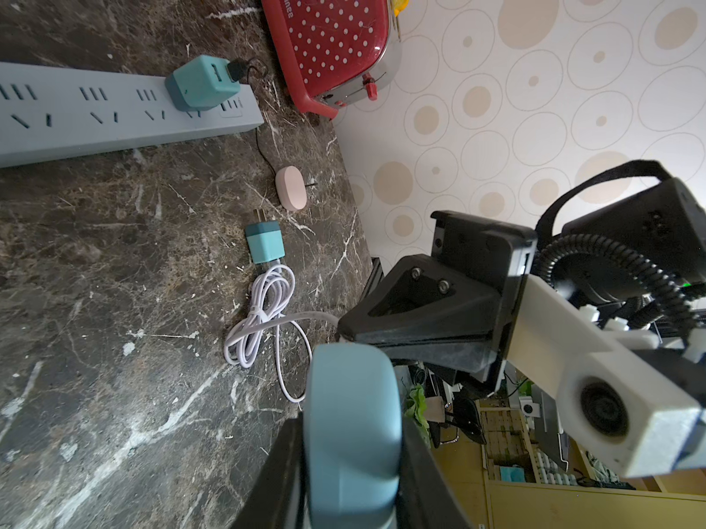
- From where the camera is, is the spot at column 216, row 128 the more distant one compared to the spot at column 368, row 115?
- No
- What's the distance to the spot at column 332, row 215 from the camera position?
- 61.1 centimetres
- How far does the spot at column 362, row 27 lie from the point of view of this shot?
- 43.8 centimetres
- What's the depth of the spot at column 389, row 341 in this frame?
- 14.7 centimetres
- How far is the spot at column 608, row 219 from where the picture was taken?
- 18.6 centimetres
- I'd like the distance from the camera to the spot at column 696, row 232.
- 15.6 centimetres
